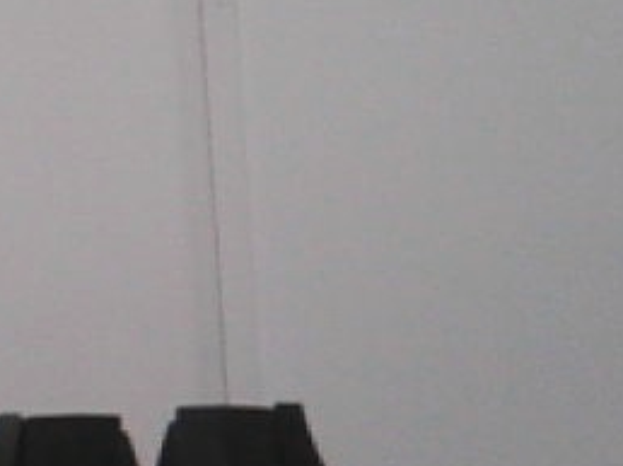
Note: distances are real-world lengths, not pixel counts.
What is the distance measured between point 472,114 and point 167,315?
276mm

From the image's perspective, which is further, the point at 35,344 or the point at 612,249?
the point at 612,249

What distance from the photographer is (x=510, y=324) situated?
94.5cm

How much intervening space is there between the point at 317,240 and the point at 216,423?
2.641 feet

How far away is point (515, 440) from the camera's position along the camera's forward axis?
0.953 meters

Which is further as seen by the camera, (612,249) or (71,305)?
(612,249)

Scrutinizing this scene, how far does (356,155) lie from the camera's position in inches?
36.02

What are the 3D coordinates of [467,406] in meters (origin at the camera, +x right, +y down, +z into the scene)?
(0.117, 0.133, 0.945)

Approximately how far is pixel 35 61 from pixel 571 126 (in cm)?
40.8

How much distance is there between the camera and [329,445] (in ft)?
2.983

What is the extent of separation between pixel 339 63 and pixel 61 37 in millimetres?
210

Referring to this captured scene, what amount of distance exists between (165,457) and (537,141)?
854mm

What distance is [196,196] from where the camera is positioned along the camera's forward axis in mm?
897

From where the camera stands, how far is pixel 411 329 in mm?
932

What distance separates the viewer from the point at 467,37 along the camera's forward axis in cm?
92.3

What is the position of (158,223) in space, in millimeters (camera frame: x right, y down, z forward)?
(-115, -7, 893)

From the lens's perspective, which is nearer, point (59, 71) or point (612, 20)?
point (59, 71)

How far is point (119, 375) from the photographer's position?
89.8 centimetres

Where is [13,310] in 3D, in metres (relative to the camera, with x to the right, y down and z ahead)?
(-0.224, 0.059, 0.880)

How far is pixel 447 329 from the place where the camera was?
93.7 centimetres

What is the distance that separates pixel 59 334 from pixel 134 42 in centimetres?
22.8
